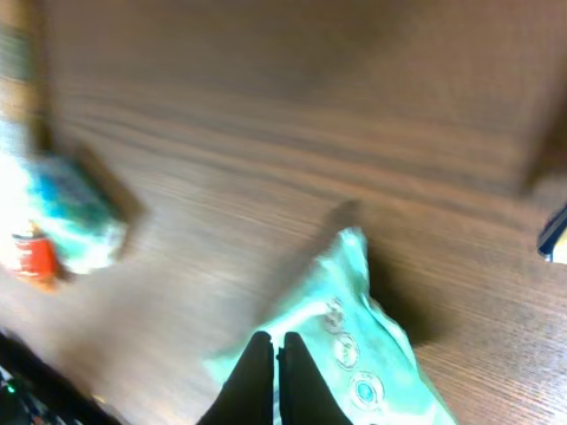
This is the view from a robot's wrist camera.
Measure longest side of the green packet located at (71,211). 8.7 cm.
Not the length, the width: how wide is the green packet located at (71,211)? 4.7 cm.
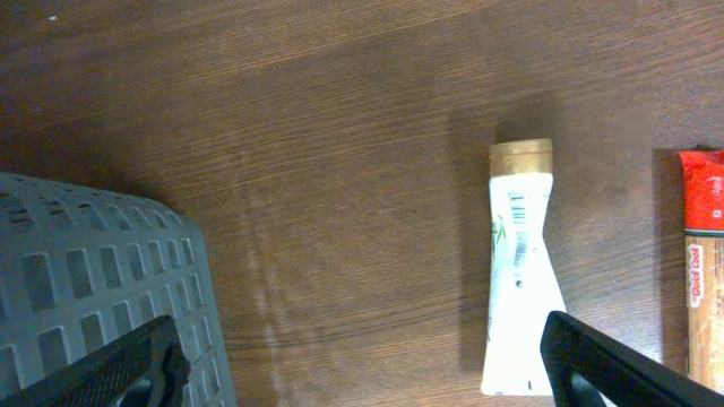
Measure longest side of the gold cap. 4.7 cm.
Not the length, the width: how wide is the gold cap? 2.5 cm.
